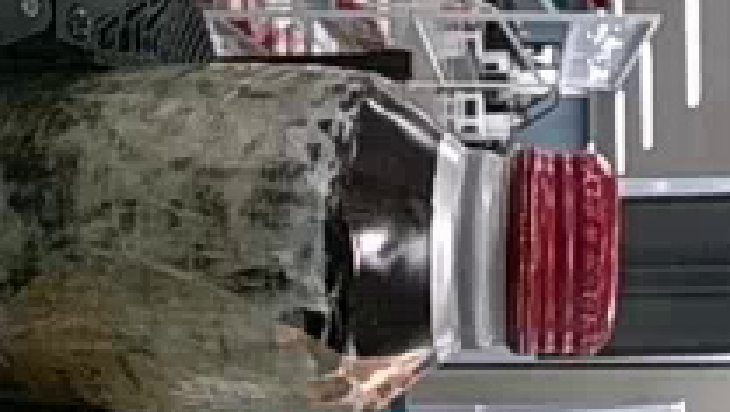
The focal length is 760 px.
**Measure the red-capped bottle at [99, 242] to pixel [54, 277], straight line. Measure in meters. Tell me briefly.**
The distance is about 0.010 m.

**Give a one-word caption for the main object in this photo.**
Bottle

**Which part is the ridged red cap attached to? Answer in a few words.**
The bottle's neck

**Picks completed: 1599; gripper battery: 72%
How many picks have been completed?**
1599 picks have been completed.

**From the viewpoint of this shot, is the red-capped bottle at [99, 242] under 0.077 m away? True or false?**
false

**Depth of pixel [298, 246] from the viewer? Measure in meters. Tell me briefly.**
Close to 0.121 m.

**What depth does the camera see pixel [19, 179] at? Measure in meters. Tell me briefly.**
I'd say 0.139 m.

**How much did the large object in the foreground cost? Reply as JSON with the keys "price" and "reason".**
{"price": null, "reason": "The photo does not show what it cost."}

